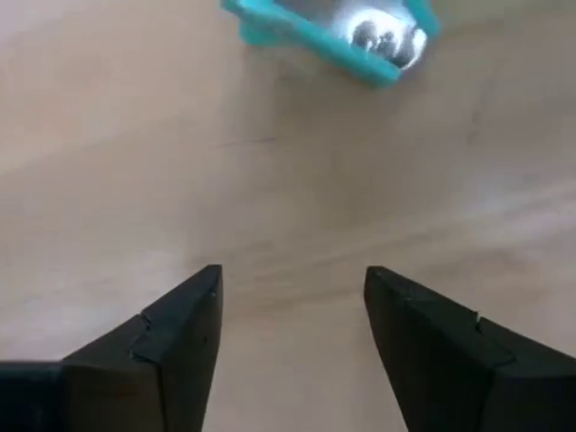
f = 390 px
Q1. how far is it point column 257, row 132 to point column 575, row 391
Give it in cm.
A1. 10.0

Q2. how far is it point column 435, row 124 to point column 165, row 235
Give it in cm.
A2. 9.1

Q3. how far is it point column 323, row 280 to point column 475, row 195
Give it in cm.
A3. 5.2

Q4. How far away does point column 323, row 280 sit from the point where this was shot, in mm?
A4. 123

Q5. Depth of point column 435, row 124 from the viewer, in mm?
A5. 120

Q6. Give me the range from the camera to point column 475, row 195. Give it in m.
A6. 0.120

